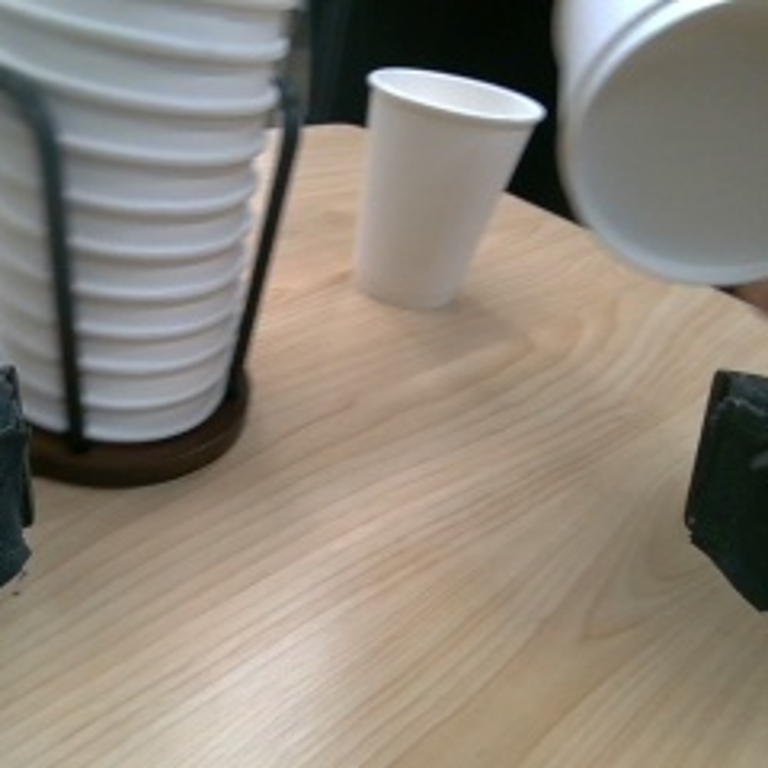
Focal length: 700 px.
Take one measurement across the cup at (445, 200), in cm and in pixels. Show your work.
Real size ≈ 12.5 cm
Edges: (435, 304), (457, 78)
Size in the image = √((457 - 435)² + (304 - 78)²) = 227 px
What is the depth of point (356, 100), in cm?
159.1
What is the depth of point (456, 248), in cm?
36.4
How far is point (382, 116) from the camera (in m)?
0.340
